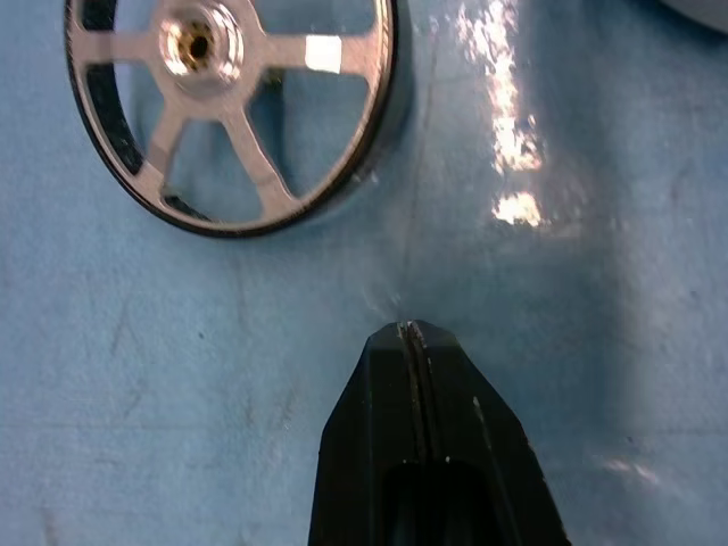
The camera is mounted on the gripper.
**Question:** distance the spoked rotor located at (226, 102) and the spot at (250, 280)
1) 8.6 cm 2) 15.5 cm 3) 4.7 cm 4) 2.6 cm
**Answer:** 3

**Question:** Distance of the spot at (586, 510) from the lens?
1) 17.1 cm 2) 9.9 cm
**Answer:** 2

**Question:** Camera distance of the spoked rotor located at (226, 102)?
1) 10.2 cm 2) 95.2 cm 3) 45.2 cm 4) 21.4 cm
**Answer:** 1

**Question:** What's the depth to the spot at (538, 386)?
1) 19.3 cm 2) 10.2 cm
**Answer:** 2

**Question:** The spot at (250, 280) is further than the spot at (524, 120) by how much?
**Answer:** 2.2 cm

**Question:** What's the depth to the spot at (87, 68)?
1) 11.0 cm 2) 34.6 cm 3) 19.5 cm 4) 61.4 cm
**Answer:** 1

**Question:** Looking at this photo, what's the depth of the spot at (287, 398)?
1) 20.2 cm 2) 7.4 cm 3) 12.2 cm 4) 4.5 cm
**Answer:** 3

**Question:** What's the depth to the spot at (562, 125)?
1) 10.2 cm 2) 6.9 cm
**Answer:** 1

